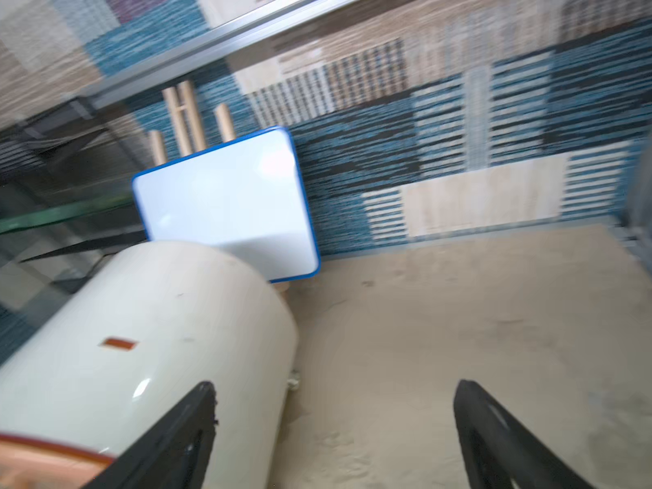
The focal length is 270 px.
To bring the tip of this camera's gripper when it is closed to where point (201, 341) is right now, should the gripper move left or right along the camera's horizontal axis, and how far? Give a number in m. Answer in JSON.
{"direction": "left", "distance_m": 0.108}

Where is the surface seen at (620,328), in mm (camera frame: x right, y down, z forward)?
(353, 94, 315)

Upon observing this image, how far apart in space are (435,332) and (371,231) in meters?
0.233

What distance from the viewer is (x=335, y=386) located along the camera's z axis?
38.0 cm

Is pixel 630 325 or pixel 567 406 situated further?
pixel 630 325

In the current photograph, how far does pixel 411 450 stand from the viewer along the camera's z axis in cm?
29.9

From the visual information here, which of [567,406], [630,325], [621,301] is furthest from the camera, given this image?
[621,301]

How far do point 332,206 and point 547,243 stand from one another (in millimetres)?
370

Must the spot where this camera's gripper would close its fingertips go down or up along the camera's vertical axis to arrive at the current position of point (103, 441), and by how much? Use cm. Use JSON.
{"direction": "down", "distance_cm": 6.3}

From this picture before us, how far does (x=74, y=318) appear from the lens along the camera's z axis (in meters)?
0.237

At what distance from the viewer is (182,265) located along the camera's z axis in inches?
10.91

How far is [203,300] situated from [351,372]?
231 millimetres

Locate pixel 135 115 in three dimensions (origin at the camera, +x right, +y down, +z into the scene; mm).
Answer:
(-338, -214, 498)

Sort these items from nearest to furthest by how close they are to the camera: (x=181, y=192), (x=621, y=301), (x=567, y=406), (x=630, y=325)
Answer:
(x=567, y=406), (x=630, y=325), (x=621, y=301), (x=181, y=192)

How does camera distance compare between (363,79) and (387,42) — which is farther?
(363,79)

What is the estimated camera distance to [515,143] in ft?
1.372

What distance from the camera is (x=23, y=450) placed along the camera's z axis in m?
0.167

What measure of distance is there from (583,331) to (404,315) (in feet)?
0.713

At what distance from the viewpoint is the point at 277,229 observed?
43.1 cm

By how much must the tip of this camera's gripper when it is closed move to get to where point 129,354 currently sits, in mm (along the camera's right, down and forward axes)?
(-149, 26, 114)

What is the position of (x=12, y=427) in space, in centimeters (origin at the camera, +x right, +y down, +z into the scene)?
(-19.2, 10.5, 17.7)

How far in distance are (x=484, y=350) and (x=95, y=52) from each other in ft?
2.280

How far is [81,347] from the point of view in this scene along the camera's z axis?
0.213m

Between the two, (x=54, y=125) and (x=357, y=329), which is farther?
(x=54, y=125)

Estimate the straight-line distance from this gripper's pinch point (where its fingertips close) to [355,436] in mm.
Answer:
285

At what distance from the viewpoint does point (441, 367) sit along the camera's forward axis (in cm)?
35.1

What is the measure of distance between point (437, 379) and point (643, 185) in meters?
0.412
